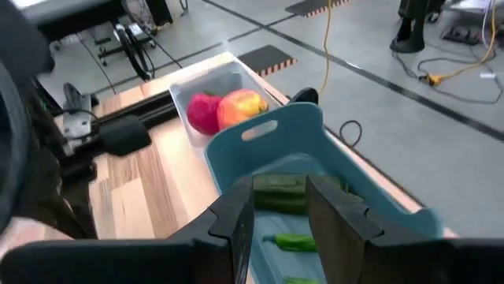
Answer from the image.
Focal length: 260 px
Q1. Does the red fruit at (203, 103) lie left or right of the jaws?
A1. Confirmed: left.

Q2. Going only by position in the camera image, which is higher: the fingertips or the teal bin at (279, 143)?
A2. The teal bin at (279, 143) is higher in the camera image.

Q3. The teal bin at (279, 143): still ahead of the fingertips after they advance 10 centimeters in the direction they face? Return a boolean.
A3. true

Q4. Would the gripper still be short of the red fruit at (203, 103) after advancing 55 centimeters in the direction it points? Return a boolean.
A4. false

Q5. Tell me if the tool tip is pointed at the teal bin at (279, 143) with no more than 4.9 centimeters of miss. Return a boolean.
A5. false

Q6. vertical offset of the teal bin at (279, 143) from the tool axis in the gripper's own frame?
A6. Go 6.3 centimeters down.

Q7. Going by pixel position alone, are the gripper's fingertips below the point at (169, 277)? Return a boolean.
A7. False.

